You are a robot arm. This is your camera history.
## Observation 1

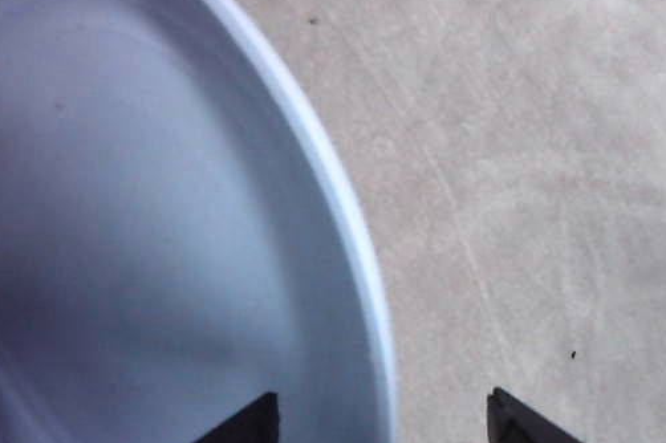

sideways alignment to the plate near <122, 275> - 0.073 m to the left
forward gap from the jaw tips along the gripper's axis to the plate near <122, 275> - 0.052 m
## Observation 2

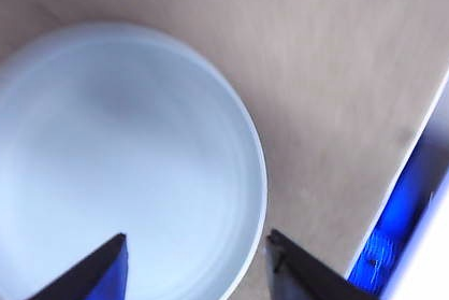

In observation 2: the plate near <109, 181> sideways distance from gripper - 0.058 m to the left
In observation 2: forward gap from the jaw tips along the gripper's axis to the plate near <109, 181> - 0.185 m
